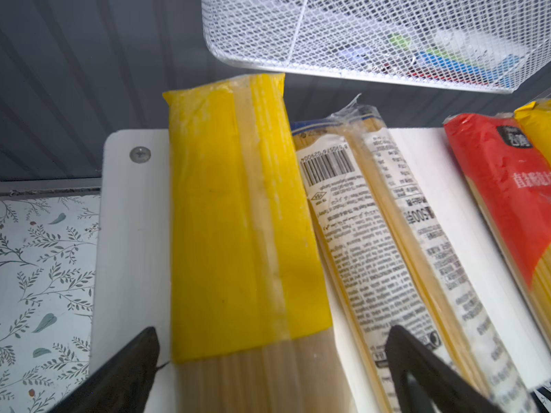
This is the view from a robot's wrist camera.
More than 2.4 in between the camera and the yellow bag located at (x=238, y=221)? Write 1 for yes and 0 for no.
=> 1
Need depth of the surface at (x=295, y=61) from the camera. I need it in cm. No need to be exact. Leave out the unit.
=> 20
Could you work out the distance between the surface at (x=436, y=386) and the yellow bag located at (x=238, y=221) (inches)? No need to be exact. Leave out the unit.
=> 3
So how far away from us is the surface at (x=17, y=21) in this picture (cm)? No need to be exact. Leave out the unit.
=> 24
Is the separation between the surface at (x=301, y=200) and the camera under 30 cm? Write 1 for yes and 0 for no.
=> 1
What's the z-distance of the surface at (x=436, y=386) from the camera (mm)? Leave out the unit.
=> 69
